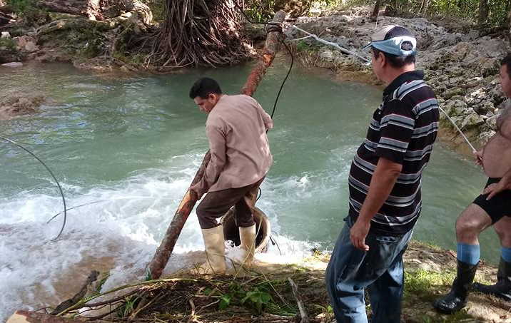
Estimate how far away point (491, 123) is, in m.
6.277
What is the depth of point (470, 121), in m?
6.527
